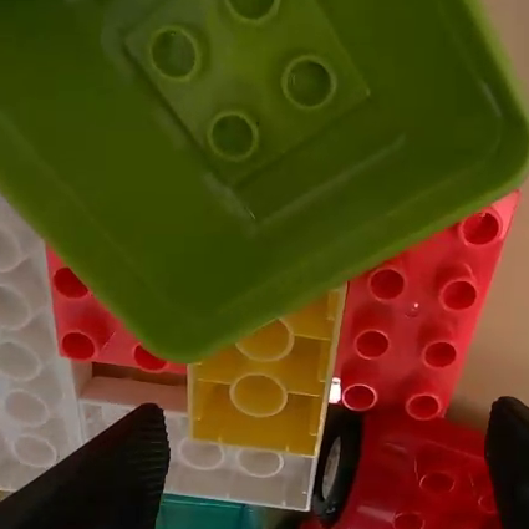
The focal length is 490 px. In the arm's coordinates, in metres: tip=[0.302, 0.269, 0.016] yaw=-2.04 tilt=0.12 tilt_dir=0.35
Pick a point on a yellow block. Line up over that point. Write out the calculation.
Yellow block: at (258, 395)
Where the gripper would land: (334, 378)
Offset right in the image ~ -0.018 m
Offset up in the image ~ -0.007 m
Image right, in the arm's axes = (cos(yaw), sin(yaw)) = (cos(-2.04), sin(-2.04)) = (-0.452, -0.892)
Image up, in the arm's axes = (-sin(yaw), cos(yaw)) = (0.892, -0.452)
Move = offset right * image right + offset up * image up = -0.018 * (-0.452, -0.892) + (-0.007) * (0.892, -0.452) = (0.002, 0.019) m
Target = tip + move = (0.302, 0.269) + (0.002, 0.019) = (0.304, 0.288) m
Length of the move = sqrt(0.002**2 + 0.019**2) = 0.019 m
Already lined up (within 0.02 m)? 0.019 < 0.02, so yes
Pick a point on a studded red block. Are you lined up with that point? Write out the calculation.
Studded red block: at (412, 309)
Where the gripper would land: (334, 378)
Offset right in the image ~ 0.018 m
Offset up in the image ~ 0.011 m
Image right, in the arm's axes = (cos(yaw), sin(yaw)) = (cos(-2.04), sin(-2.04)) = (-0.452, -0.892)
Image up, in the arm's axes = (-sin(yaw), cos(yaw)) = (0.892, -0.452)
Move = offset right * image right + offset up * image up = 0.018 * (-0.452, -0.892) + 0.011 * (0.892, -0.452) = (0.002, -0.021) m
Target = tip + move = (0.302, 0.269) + (0.002, -0.021) = (0.304, 0.248) m
Length of the move = sqrt(0.002**2 + (-0.021)**2) = 0.021 m
Lined up (within 0.02 m)? 0.021 >= 0.02, so no
